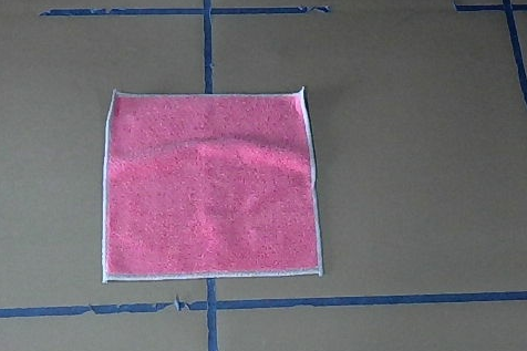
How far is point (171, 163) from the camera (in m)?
0.897
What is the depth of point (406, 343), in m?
0.822
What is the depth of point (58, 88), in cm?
93.7
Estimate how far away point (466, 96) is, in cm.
96.2
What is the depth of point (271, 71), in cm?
96.4
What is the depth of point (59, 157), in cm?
90.1
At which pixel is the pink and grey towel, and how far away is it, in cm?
(196, 185), 88.8 cm
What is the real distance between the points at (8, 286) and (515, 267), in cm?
56.7
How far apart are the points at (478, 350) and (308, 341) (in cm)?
18.4
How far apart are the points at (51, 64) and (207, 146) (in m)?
0.232
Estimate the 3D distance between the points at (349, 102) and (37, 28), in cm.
40.8
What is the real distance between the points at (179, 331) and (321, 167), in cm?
25.7
